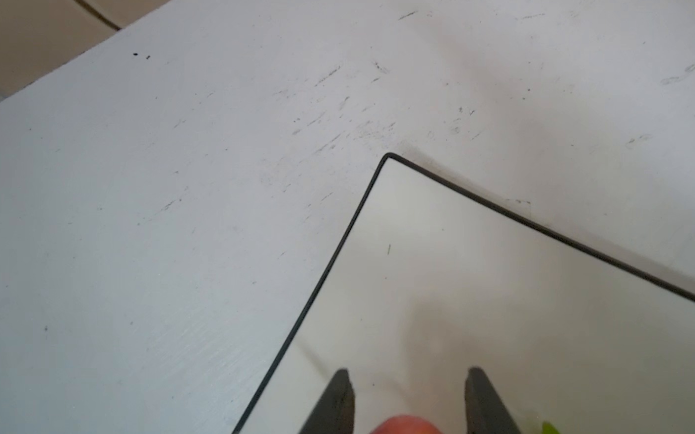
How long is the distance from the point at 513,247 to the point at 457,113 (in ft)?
0.266

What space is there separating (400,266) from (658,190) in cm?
13.1

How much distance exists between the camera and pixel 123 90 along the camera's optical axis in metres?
0.254

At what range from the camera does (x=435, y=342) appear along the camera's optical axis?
5.45 inches

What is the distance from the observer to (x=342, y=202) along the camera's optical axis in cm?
18.1

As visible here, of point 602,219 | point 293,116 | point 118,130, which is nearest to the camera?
point 602,219

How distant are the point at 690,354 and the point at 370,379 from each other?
126mm

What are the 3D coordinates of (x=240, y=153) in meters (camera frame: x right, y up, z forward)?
(-0.060, 0.036, 0.210)

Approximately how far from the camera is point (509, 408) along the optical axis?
0.406 feet

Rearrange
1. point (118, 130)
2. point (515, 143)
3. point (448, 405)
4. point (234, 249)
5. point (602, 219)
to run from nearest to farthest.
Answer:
point (448, 405)
point (602, 219)
point (515, 143)
point (234, 249)
point (118, 130)

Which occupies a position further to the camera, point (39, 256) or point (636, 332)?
point (39, 256)

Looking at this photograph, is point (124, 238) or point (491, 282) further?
point (124, 238)

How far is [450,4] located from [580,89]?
0.337 feet

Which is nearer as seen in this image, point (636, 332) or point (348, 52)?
point (636, 332)

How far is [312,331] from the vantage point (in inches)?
6.14

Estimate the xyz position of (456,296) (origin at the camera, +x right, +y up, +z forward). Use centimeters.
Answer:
(4.8, -3.3, 14.2)

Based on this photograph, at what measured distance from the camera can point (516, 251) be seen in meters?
0.141

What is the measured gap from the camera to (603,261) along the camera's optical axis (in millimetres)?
131

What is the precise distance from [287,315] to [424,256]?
70mm

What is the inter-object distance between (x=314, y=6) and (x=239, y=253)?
0.565 ft

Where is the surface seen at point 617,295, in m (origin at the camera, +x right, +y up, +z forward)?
(0.113, -0.031, 0.124)

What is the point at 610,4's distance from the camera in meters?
0.181

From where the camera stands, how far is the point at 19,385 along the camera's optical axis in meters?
0.193
